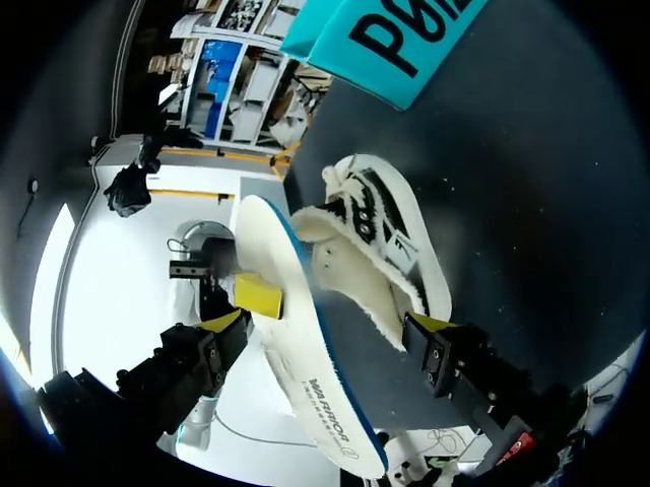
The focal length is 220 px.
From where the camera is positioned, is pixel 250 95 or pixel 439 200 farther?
pixel 250 95

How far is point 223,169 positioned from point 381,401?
2281mm

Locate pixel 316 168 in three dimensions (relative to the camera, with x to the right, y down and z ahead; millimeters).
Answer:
(-19, -163, 469)

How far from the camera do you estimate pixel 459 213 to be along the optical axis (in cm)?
18.8

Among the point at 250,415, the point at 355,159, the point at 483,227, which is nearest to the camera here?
the point at 483,227

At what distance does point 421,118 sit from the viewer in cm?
22.3

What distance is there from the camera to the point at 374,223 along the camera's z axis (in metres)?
0.202

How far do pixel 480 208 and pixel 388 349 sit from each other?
0.705 feet

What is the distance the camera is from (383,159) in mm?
287

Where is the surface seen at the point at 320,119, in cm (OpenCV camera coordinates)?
(-1.0, -29.8, 46.7)

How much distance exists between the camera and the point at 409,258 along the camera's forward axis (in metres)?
0.192

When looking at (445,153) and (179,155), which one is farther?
(179,155)

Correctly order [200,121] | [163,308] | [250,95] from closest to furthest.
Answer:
[163,308] < [250,95] < [200,121]

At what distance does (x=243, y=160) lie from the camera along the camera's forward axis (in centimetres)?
211.6

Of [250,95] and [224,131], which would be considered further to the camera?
[224,131]

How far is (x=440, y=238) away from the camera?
0.683 ft

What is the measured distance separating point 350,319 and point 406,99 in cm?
34.4

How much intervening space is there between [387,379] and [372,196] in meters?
0.255

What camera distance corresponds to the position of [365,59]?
0.171m

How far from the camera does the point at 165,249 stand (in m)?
1.435

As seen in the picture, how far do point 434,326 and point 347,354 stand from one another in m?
0.303

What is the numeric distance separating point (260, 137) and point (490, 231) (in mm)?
2646

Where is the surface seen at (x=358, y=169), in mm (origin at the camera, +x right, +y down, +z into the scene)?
(42, -89, 257)
